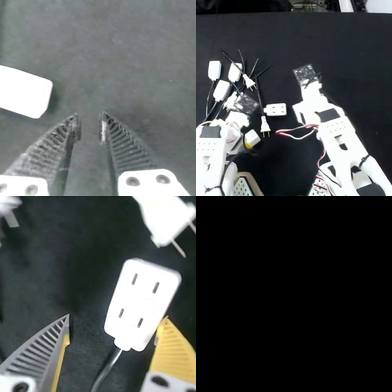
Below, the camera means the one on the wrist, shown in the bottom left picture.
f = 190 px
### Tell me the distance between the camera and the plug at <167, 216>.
approx. 4.3 inches

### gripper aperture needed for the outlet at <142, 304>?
approx. 1.3 inches

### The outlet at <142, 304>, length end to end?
approx. 2.5 inches

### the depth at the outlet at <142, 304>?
approx. 4.6 inches

